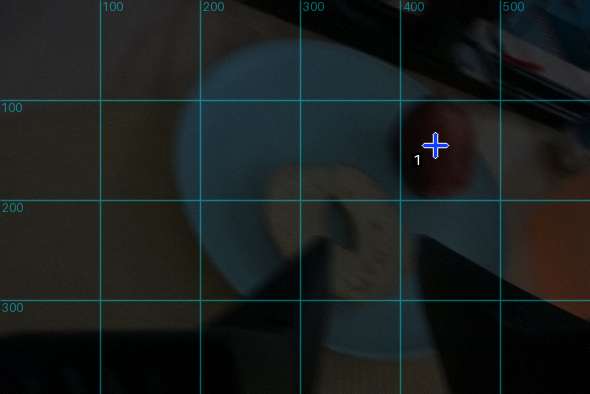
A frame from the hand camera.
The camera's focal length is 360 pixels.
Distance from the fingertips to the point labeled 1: 17.7cm.
